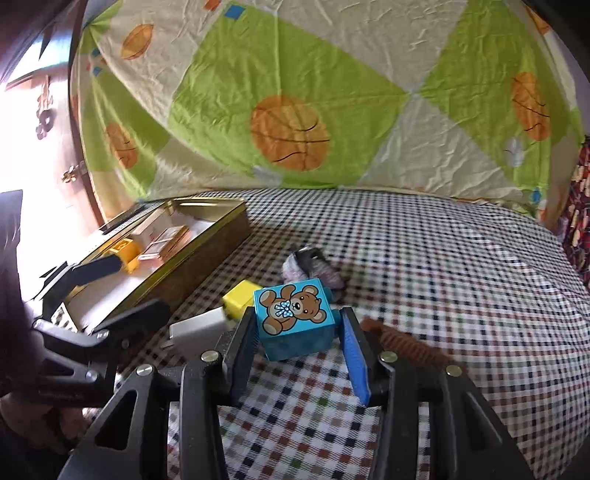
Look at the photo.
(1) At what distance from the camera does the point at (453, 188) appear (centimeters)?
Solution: 36.7 centimeters
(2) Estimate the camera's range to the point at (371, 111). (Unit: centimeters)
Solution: 33.3 centimeters
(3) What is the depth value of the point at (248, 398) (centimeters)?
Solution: 13.9 centimeters
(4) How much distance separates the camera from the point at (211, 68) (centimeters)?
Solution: 32.5 centimeters
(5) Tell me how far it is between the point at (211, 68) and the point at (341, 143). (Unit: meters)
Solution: 0.320 meters
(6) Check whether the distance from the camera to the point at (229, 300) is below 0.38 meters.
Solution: yes
